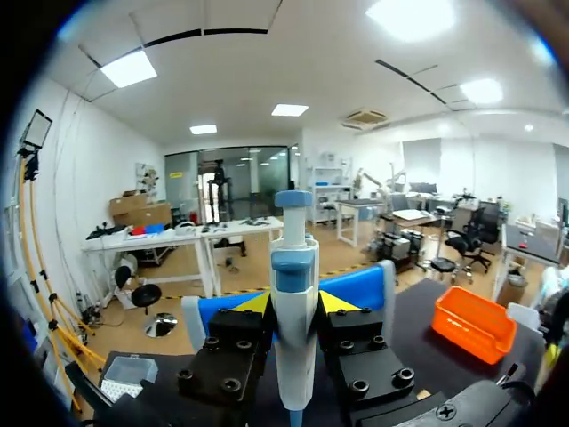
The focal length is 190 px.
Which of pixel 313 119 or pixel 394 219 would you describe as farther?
pixel 313 119

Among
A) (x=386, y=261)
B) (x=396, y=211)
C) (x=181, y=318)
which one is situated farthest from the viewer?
(x=396, y=211)

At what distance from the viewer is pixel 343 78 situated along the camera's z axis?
2006 millimetres

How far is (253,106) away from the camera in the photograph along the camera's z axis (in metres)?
2.98

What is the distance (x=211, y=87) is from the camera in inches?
78.84

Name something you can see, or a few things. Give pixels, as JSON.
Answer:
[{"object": "tip box", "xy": [125, 372]}]

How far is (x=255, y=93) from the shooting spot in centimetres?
247.7

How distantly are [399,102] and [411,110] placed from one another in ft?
1.59

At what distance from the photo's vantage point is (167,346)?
40.19 inches

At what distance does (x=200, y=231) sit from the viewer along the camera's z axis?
5.308ft

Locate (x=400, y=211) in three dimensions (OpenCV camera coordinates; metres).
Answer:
(1.315, -0.144, 2.073)

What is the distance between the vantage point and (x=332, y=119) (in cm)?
391.3

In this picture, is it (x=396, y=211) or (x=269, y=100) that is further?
(x=269, y=100)

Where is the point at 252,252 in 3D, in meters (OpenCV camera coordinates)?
(-0.709, 0.495, 3.111)

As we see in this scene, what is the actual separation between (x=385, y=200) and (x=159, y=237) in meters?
2.85

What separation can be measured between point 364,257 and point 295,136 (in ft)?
13.21

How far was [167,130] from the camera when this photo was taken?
325.0 centimetres

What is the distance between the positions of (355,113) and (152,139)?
4.88 m
